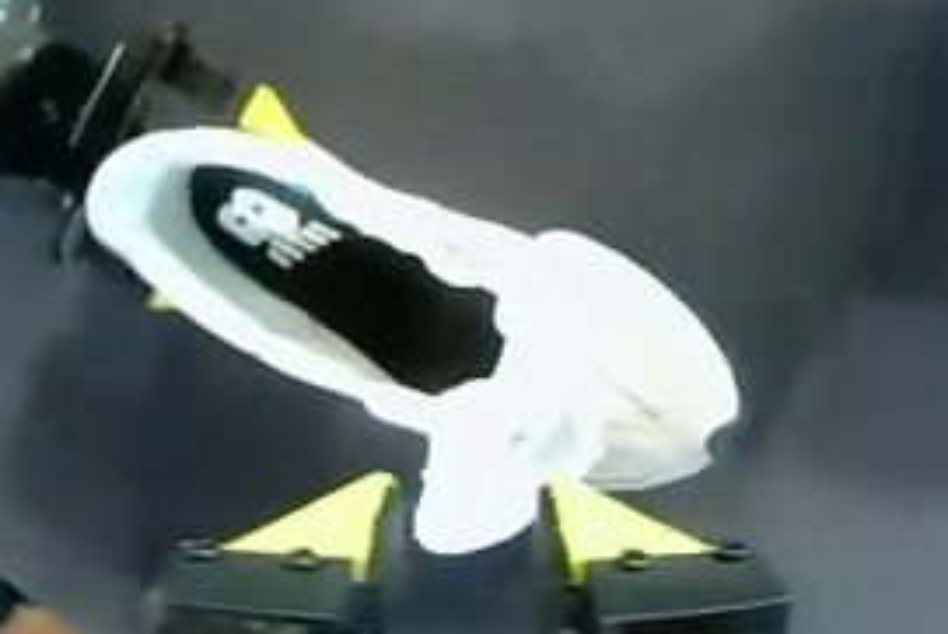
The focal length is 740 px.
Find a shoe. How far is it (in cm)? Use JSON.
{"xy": [540, 362], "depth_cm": 25.0}
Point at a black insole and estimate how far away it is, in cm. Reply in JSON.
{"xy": [432, 338], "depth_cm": 33.3}
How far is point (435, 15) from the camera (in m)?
0.367
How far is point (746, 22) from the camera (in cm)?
33.4
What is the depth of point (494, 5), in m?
0.361
